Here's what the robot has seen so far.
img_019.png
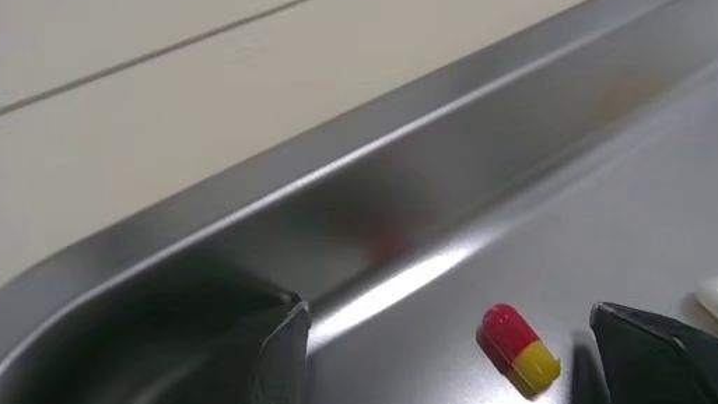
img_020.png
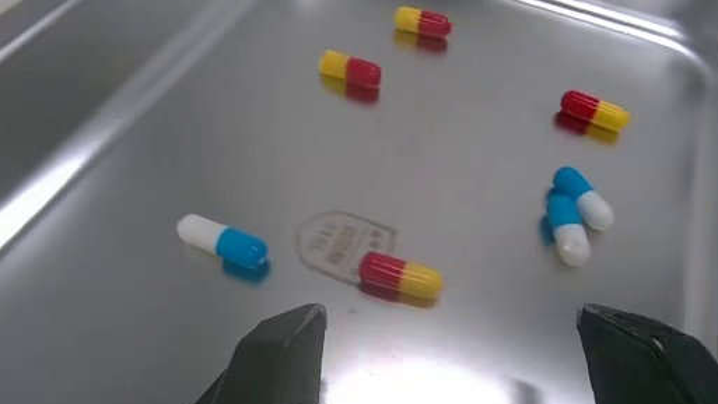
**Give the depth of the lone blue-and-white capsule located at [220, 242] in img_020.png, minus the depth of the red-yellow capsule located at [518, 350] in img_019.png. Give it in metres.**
0.026 metres

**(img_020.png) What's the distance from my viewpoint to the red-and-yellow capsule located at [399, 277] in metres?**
about 0.133 metres

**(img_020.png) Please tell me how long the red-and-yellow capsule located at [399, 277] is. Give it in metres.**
about 0.021 metres

